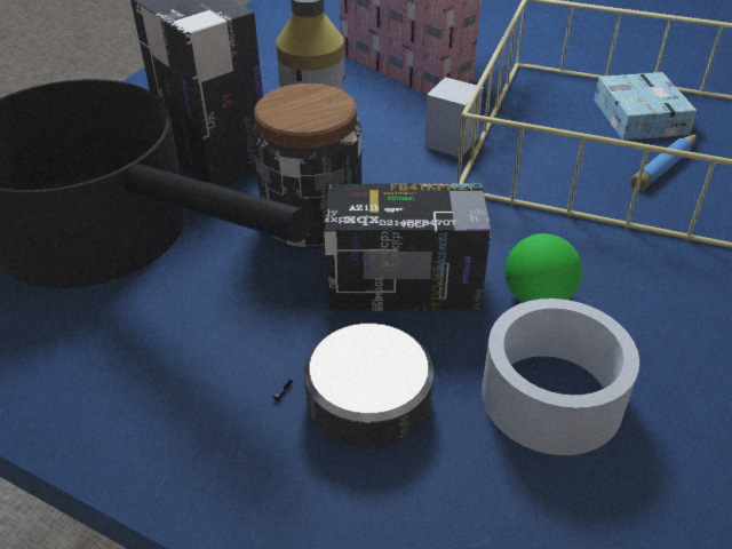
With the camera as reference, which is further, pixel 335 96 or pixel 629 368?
pixel 335 96

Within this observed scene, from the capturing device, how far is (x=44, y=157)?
70.6 cm

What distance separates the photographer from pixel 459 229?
54.6cm

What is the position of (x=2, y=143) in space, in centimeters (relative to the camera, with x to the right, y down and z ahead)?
(-31.3, -11.3, 67.0)

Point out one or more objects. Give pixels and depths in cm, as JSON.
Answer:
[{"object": "box", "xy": [644, 105], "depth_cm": 77.1}, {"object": "can", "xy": [368, 386], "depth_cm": 49.6}, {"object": "jar", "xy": [307, 149], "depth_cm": 58.9}]

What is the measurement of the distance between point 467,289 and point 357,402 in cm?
14.3

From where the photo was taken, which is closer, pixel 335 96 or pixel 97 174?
pixel 335 96

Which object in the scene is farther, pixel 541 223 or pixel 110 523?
pixel 541 223

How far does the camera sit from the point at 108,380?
0.547m

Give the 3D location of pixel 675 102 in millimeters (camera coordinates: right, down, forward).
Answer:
(309, -172, 776)

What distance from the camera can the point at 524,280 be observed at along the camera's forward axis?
567mm

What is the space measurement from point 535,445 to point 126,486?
0.258 meters

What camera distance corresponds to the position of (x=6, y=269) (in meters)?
0.626

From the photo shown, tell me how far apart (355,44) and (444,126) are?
21.5 centimetres

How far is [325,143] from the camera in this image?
0.588 meters

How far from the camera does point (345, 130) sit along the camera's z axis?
59.5 centimetres

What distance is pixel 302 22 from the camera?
0.701 metres

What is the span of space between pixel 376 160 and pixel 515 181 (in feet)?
0.470
